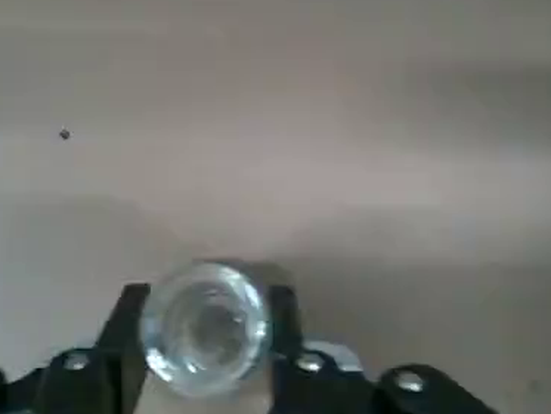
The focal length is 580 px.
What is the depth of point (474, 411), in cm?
9.2
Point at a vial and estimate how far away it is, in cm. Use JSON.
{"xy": [203, 326], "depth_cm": 13.8}
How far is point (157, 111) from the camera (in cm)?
19.5
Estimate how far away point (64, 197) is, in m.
0.18
